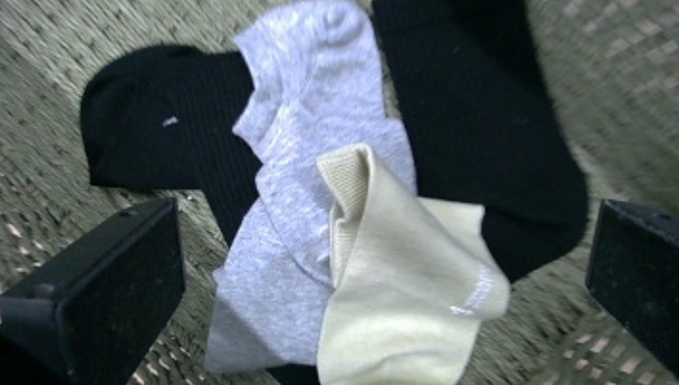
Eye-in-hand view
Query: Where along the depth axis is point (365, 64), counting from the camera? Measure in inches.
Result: 8.1 in
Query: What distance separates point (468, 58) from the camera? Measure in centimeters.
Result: 20.4 cm
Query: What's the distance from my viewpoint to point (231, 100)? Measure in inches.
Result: 8.0 in
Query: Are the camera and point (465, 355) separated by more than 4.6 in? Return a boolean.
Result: true
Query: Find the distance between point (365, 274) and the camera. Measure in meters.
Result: 0.176 m
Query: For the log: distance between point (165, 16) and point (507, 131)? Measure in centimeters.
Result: 18.7 cm
